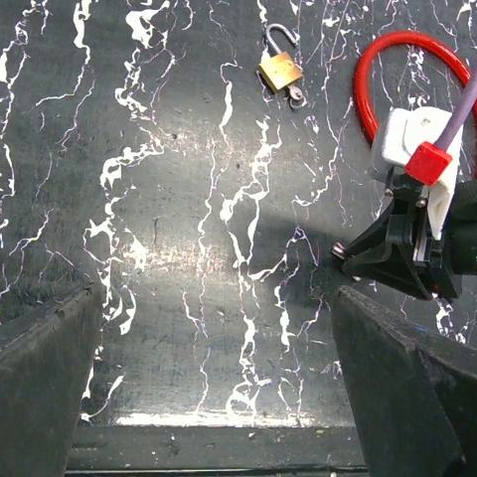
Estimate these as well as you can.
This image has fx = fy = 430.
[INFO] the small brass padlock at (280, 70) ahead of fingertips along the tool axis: 31.7 cm
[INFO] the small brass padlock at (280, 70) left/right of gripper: Right
